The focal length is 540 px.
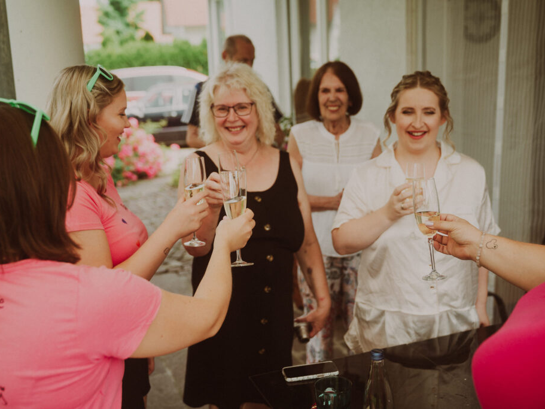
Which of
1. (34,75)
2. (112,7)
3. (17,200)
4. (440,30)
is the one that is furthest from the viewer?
(112,7)

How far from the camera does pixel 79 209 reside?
184cm

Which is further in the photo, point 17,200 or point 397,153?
point 397,153

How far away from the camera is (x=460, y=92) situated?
3.88 metres

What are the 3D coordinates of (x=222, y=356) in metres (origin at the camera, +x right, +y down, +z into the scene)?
(-0.23, 0.69, 2.49)

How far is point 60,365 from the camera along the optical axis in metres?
1.21

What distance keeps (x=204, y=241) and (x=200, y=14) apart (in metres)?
27.9

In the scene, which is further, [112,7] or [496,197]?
[112,7]

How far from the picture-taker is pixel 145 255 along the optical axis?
193cm

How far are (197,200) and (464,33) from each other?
2685 mm

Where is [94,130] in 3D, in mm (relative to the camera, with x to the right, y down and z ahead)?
(-677, -279, 2055)

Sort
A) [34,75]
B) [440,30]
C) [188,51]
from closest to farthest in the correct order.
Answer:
[34,75] < [440,30] < [188,51]

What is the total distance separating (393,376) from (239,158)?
4.15ft

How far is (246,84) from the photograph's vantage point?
8.61 ft

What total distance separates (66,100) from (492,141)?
2680mm

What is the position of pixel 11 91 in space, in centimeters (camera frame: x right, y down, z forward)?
(-147, -64, 304)

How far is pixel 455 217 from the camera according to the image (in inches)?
76.2

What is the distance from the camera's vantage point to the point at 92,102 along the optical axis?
2.05 metres

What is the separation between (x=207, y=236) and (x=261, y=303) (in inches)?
16.2

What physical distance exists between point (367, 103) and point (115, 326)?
13.6ft

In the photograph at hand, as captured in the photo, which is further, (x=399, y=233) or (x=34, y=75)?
(x=34, y=75)

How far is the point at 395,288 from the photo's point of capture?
2.44 metres

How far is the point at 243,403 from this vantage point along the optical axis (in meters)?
2.46
